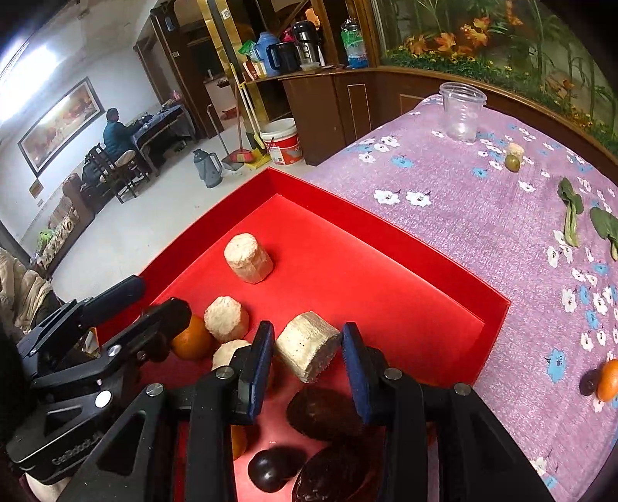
### Which sits in front relative to the camera, the surface at [425, 178] or the surface at [330, 82]? Tell me briefly.
Going with the surface at [425, 178].

### Which sits in front relative to the camera, the surface at [344, 153] or the surface at [215, 373]? Tell me briefly.
Going with the surface at [215, 373].

### Which sits in front relative to the camera, the surface at [452, 276] or the surface at [213, 93]? Tell me briefly.
Going with the surface at [452, 276].

